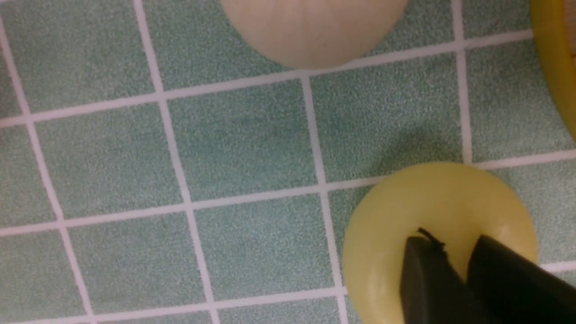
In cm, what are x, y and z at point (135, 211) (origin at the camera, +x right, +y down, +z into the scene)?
(-5.7, 1.6, 14.9)

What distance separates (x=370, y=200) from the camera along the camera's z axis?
0.119 meters

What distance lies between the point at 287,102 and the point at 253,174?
1.11 inches

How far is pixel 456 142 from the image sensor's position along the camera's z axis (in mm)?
134

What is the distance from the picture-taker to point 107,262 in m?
0.155

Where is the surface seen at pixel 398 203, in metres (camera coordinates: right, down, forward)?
(0.030, 0.010, 0.113)

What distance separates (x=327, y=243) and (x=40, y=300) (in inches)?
4.57

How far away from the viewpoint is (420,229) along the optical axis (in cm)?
10.7

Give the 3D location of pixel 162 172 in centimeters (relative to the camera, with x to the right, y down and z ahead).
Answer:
(-4.6, 0.2, 14.5)

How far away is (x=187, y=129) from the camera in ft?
0.459

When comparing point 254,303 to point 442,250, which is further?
point 254,303

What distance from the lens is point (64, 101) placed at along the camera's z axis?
0.141 meters

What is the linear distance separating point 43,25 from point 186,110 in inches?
2.14

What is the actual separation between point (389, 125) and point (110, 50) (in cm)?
9.6

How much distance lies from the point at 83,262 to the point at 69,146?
0.149ft

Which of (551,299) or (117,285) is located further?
(117,285)

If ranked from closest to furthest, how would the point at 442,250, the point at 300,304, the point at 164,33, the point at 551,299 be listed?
the point at 551,299, the point at 442,250, the point at 164,33, the point at 300,304

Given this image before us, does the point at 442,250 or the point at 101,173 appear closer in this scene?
the point at 442,250

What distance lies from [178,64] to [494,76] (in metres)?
0.101

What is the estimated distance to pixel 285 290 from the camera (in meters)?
0.152

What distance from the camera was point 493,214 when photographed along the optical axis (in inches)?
4.19

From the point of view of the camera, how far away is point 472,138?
0.133 metres

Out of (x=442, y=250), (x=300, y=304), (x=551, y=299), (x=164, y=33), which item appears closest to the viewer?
(x=551, y=299)
